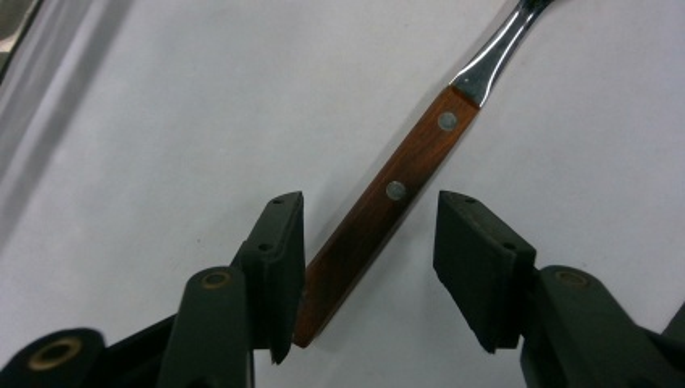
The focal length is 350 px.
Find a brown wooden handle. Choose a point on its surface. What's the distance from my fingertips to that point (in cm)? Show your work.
Where the fingertips would meet: pixel (372, 217), depth ~ 11.4 cm
Brown wooden handle: pixel (336, 269), depth ~ 11.6 cm
Ahead = object depth - fingertip depth = 11.6 - 11.4 = 0.2 cm
Right of the fingertips ~ -1.1 cm
Down from the fingertips ~ 1.7 cm
Distance = sqrt(ahead**2 + right**2 + down**2) = sqrt(0.2**2 + (-1.1)**2 + 1.7**2) = 2.0 cm
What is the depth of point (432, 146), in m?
0.112
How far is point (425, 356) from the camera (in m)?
0.122
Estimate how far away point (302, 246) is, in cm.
9.4
